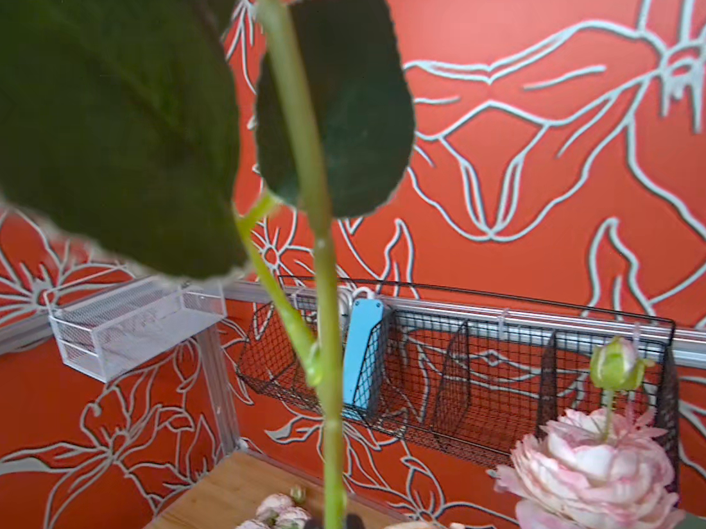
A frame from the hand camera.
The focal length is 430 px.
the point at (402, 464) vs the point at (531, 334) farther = point at (402, 464)
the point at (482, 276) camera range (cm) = 59.0
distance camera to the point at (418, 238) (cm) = 62.6
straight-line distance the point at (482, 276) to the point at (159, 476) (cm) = 77.8
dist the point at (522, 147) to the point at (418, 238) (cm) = 17.4
